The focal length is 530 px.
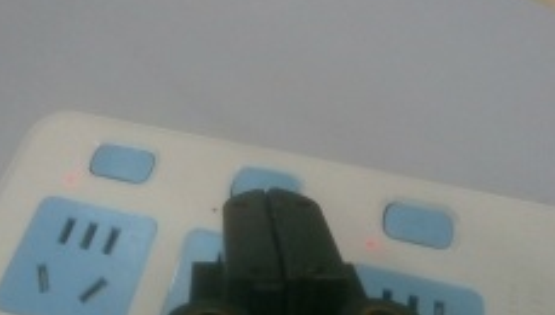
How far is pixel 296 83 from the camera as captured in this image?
21.7 centimetres

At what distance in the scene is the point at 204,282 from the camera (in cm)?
8.5

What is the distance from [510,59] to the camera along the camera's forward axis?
23.6 cm

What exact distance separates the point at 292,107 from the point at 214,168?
6.6cm

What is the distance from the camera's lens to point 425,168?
0.20 meters

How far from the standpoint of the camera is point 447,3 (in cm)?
25.5

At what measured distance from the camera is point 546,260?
144mm

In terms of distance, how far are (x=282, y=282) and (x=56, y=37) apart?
0.603 feet

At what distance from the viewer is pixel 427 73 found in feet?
0.74

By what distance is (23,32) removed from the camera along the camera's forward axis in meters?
0.22

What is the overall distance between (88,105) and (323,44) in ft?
0.33

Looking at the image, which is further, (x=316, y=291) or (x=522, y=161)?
(x=522, y=161)

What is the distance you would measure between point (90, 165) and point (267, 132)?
0.240 feet

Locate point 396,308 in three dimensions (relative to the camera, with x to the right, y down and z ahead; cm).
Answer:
(1.6, 2.1, 7.5)

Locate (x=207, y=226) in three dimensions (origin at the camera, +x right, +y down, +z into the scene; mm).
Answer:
(-19, 19, 140)

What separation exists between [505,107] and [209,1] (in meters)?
0.13

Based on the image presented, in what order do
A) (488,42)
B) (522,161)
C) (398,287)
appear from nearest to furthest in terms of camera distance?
(398,287), (522,161), (488,42)

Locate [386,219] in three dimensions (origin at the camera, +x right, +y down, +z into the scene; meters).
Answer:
(0.029, 0.017, 0.147)

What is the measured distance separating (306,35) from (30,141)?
0.13 metres

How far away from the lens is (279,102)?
210mm

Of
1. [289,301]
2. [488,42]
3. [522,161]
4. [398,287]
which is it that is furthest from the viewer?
[488,42]

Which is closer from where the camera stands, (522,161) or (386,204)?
(386,204)
